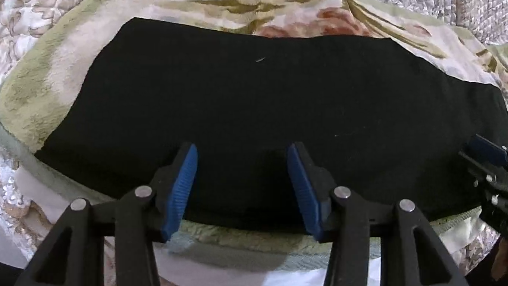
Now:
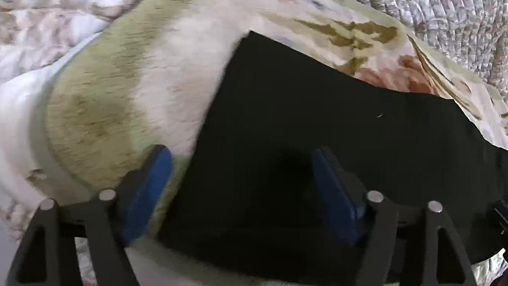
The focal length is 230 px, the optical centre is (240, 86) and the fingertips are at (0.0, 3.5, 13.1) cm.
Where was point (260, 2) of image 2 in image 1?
out of view
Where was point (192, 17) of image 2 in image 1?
[93, 20]
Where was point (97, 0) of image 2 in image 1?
[31, 24]
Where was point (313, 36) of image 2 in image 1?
[205, 10]
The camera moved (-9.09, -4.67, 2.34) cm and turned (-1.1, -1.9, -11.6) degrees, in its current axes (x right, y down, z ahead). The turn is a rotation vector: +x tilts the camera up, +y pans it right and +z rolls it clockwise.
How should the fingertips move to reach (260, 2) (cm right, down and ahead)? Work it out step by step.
In image 1: out of view, so can't triangulate
Depth by eye ≈ 23.4 cm
Right of the camera ≈ 2.1 cm
Down from the camera ≈ -9.1 cm
From the fingertips = (right, down, depth) − fingertips = (2.1, -9.1, 23.4) − (0.0, 3.5, 13.1) = (2.1, -12.6, 10.3) cm
If I closed now, would that point be between the fingertips? no
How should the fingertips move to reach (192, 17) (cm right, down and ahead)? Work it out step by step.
In image 1: (93, 20)
Lens distortion: too large to triangulate
Depth by eye ≈ 17.7 cm
Right of the camera ≈ -3.9 cm
Down from the camera ≈ -5.6 cm
From the fingertips = (right, down, depth) − fingertips = (-3.9, -5.6, 17.7) − (0.0, 3.5, 13.1) = (-3.9, -9.1, 4.6) cm
If I closed now, would that point be between the fingertips? no
